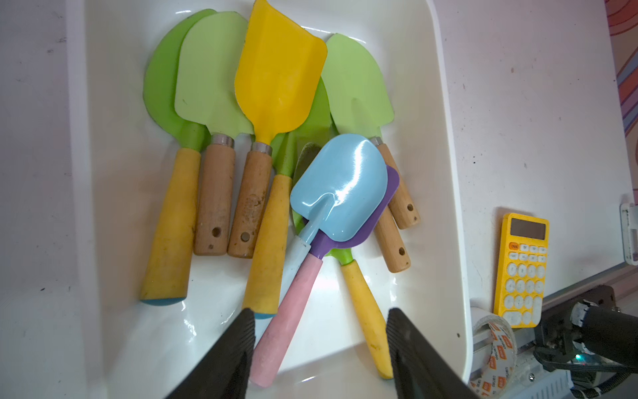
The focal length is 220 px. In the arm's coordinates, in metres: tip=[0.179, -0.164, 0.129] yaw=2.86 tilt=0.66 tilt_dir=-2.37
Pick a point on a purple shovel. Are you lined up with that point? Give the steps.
Purple shovel: pixel (294, 307)
Spot straight below the gripper: (284, 280)
Error right in the image ≈ 0.013 m
Error up in the image ≈ -0.026 m
Image right, in the arm's axes = (cos(yaw), sin(yaw)) = (cos(2.86), sin(2.86)) = (-0.961, 0.278)
Image up, in the arm's axes = (-sin(yaw), cos(yaw)) = (-0.278, -0.961)
Move = error right × image right + error up × image up = 0.013 × (-0.961, 0.278) + (-0.026) × (-0.278, -0.961) = (-0.005, 0.029) m
New position = tip + move = (0.179, -0.164) + (-0.005, 0.029) = (0.174, -0.135) m
Distance to move = √((-0.005)² + 0.029²) = 0.029 m
Lined up (within 0.02 m)? 0.029 ≥ 0.02, so no
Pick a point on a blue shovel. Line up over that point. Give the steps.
Blue shovel: pixel (339, 187)
Spot straight below the gripper: (284, 280)
Error right in the image ≈ 0.046 m
Error up in the image ≈ 0.066 m
Image right, in the arm's axes = (cos(yaw), sin(yaw)) = (cos(2.86), sin(2.86)) = (-0.961, 0.278)
Image up, in the arm's axes = (-sin(yaw), cos(yaw)) = (-0.278, -0.961)
Move = error right × image right + error up × image up = 0.046 × (-0.961, 0.278) + 0.066 × (-0.278, -0.961) = (-0.063, -0.051) m
New position = tip + move = (0.179, -0.164) + (-0.063, -0.051) = (0.116, -0.215) m
Distance to move = √((-0.063)² + (-0.051)²) = 0.081 m
Lined up already (within 0.02 m)? 0.081 ≥ 0.02, so no
